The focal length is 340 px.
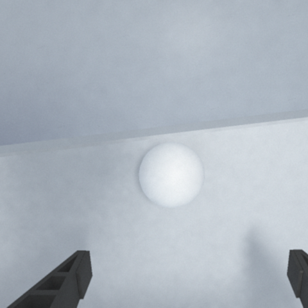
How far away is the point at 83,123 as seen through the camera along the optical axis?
932mm

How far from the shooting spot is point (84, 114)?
924 mm

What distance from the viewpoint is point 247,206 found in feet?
0.818

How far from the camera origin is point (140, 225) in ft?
0.858

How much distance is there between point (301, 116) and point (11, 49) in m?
0.832

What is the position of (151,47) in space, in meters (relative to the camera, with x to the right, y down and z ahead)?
(-0.007, -0.265, 0.857)

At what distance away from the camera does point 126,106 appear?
0.907m

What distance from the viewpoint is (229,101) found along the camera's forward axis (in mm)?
879

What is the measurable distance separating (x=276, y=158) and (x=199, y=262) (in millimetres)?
101

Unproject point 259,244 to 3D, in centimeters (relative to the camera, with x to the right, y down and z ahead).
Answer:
(8.1, 7.0, 25.8)

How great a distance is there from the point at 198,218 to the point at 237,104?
67.5cm

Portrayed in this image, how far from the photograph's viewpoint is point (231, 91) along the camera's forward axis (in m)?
0.871

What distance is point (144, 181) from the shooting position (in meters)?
0.212

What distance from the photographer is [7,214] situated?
0.268 meters

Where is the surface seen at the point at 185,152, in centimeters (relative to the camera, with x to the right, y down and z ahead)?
(1.9, -0.1, 21.0)
